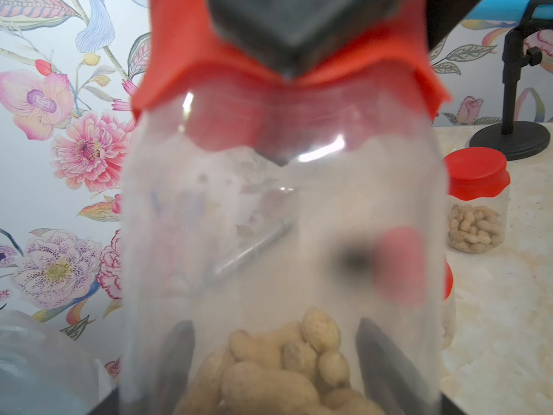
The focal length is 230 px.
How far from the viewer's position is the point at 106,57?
1.203ft

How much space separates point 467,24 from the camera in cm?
49.7

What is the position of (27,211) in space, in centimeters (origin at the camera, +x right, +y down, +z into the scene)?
(-37.4, 0.6, 35.0)

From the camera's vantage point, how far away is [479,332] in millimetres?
273

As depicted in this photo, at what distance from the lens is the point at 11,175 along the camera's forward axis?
13.12 inches

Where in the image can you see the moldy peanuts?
(272,374)

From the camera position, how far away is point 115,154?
400mm

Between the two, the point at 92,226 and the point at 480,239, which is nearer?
the point at 480,239

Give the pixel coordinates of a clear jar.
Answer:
(282, 216)

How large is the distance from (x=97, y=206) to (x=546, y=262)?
0.658 metres

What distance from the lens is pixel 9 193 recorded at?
336mm

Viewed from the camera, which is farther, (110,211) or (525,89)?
(525,89)

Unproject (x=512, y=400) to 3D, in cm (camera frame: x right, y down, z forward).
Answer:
(22.8, 17.4, 22.7)

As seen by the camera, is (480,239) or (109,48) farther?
(109,48)

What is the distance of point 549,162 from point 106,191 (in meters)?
0.754

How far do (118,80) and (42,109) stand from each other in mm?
111

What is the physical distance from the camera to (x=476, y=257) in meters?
0.333

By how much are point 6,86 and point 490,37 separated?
86.3 cm

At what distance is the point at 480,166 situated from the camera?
0.276 m
